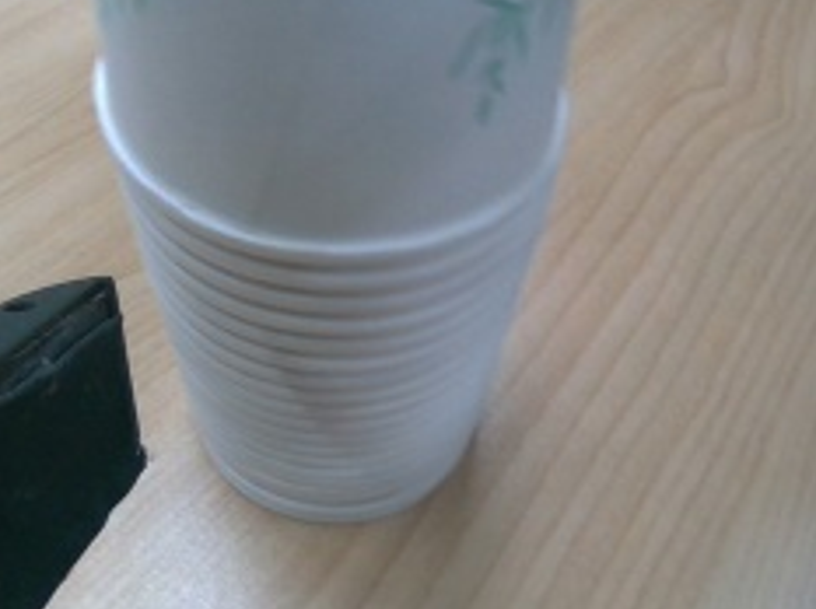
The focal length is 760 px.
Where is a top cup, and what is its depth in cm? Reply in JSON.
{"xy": [337, 26], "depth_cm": 7.6}
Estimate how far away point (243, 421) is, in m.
0.14
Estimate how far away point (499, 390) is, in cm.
20.4
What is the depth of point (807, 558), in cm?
18.8
